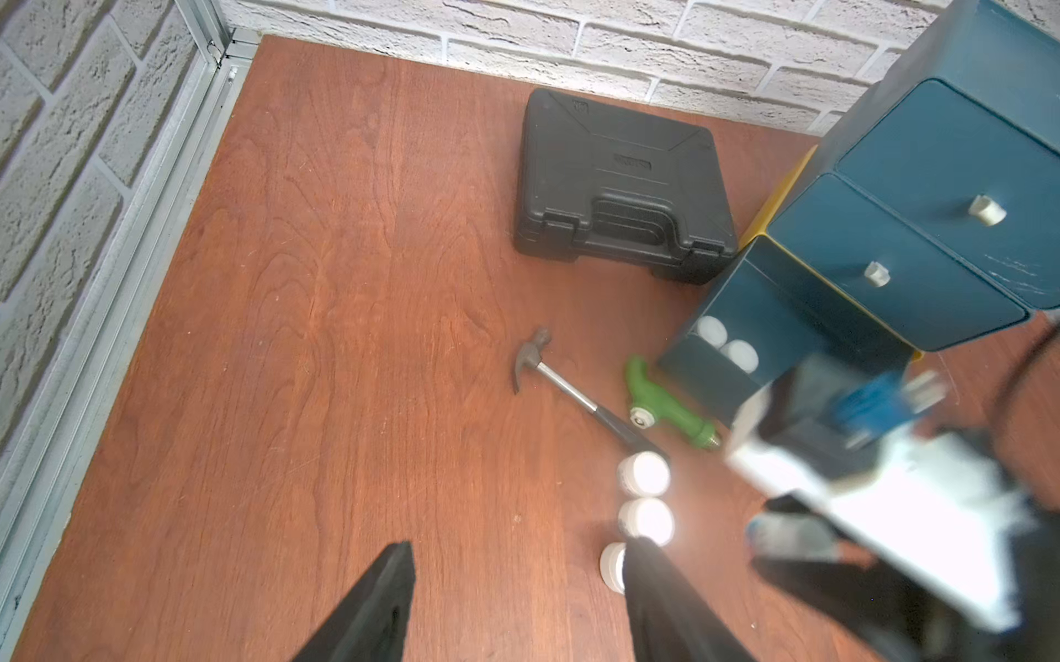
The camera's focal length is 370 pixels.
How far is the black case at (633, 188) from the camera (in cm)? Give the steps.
Physical size ≈ 22.3 cm
Opposite edges: (521, 169), (728, 205)
Apparent size = √((728 − 521)² + (205 − 169)²) = 210 px
Depth = focal length × physical size ÷ apparent size = 370 × 22.3 ÷ 210 = 39.3 cm
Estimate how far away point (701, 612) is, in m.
0.07
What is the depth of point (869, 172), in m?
0.29
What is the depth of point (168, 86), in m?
0.42
